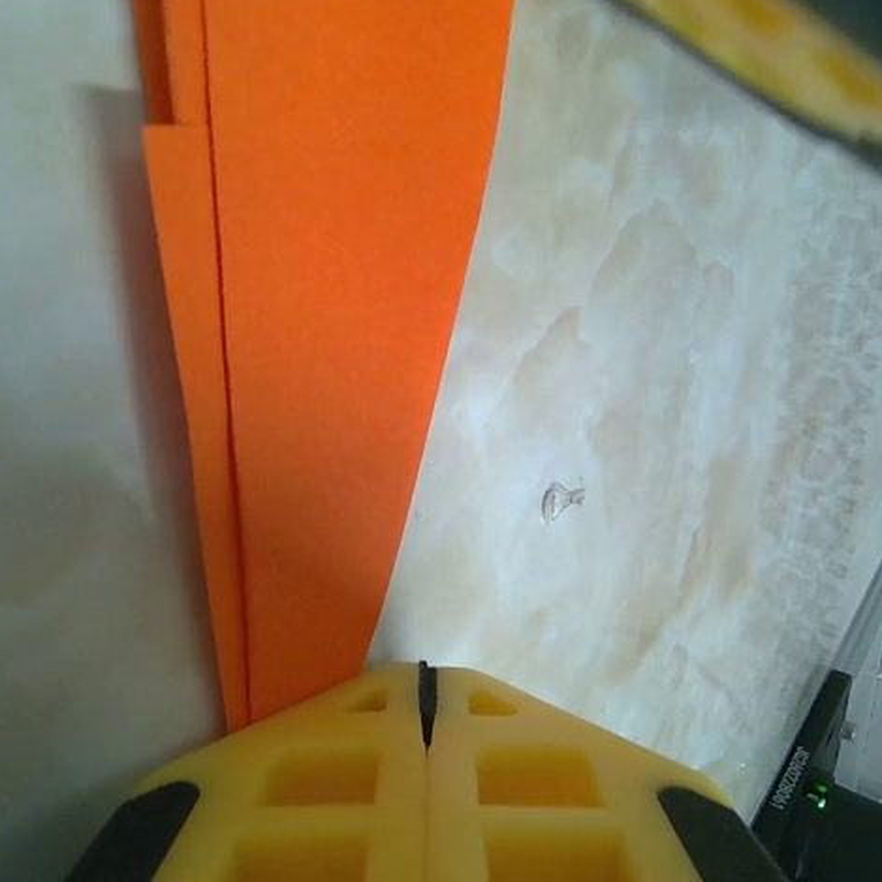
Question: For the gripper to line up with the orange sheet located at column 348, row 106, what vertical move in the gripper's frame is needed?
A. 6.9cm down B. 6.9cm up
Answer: B

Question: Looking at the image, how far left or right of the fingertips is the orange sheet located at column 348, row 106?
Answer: 0.8cm to the left

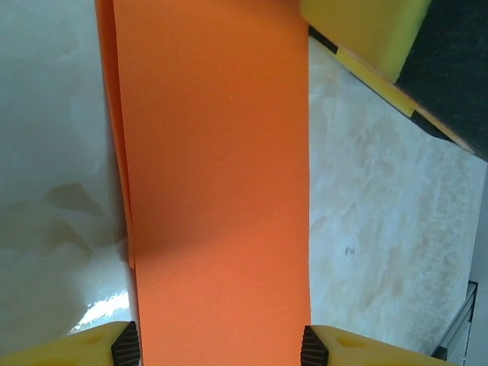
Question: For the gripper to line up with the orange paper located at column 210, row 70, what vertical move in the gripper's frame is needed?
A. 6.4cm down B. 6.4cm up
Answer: B

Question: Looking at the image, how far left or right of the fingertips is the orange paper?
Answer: 0.4cm to the left

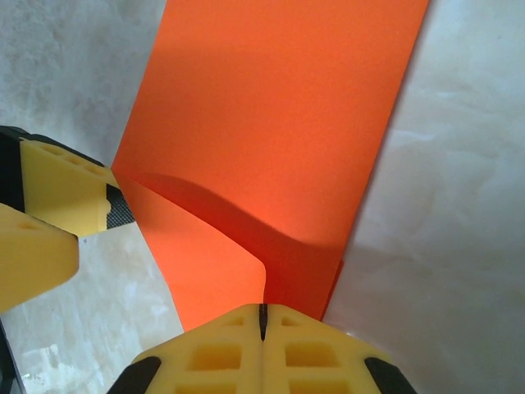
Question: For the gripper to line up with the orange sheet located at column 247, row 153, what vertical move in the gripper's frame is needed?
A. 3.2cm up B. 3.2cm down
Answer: A

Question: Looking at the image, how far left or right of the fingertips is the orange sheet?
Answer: 0.7cm to the left

